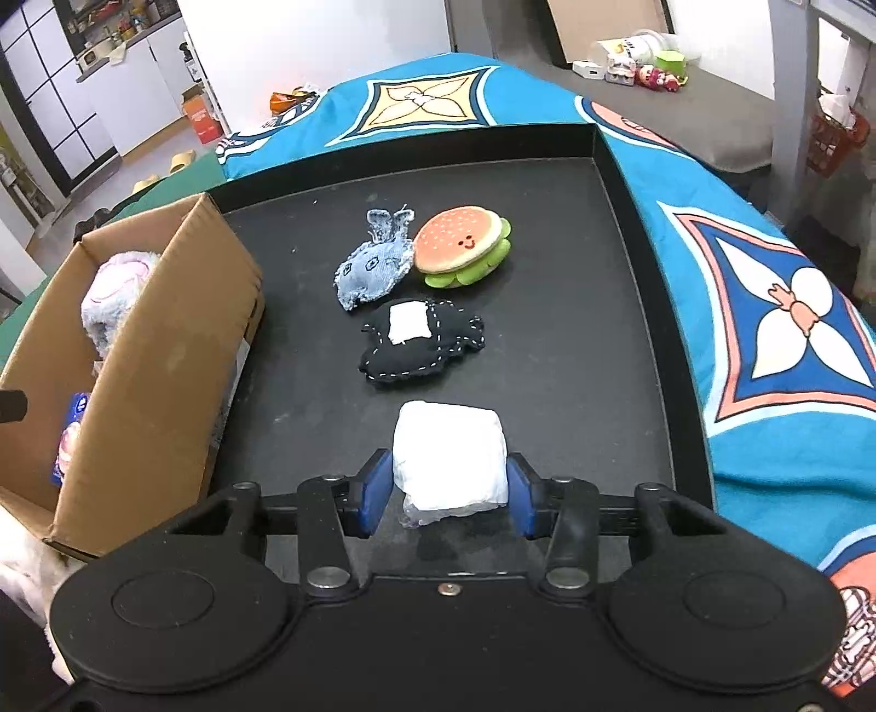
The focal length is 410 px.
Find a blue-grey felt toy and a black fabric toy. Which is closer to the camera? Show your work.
Blue-grey felt toy: at (381, 260), depth: about 23.0 cm
Black fabric toy: at (411, 334), depth: about 20.8 cm
Comparison: 20.8 < 23.0
Closer to the camera: black fabric toy
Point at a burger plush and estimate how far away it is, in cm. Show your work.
Location: (460, 246)
Endpoints: (414, 253), (508, 239)
Apparent size = sqrt((508 - 414)^2 + (253 - 239)^2) = 95 px
Real size: about 5.5 cm
Depth = focal length * real size / apparent size = 410 * 5.5 / 95 = 23.7 cm
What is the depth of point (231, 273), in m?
0.211
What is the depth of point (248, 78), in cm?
101.0
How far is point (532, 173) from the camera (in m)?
0.295
